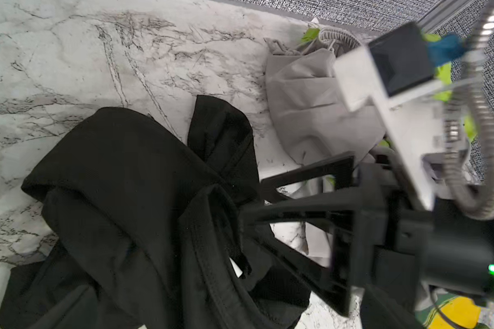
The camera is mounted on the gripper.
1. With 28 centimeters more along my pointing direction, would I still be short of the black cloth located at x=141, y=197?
no
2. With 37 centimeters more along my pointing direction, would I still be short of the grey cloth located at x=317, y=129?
no
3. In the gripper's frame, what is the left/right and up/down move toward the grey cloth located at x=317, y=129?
To center the grey cloth located at x=317, y=129 on the tool axis, the gripper moves 0.120 meters to the right and 0.057 meters down.
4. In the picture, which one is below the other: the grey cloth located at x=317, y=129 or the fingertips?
The fingertips appear below the grey cloth located at x=317, y=129 in the picture.
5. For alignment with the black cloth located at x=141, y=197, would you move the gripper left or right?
For alignment with the black cloth located at x=141, y=197, the direction of travel is left.
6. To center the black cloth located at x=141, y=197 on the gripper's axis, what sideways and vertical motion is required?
The alignment correction needed for the black cloth located at x=141, y=197 in the tool frame is 0.064 meters to the left and 0.044 meters down.
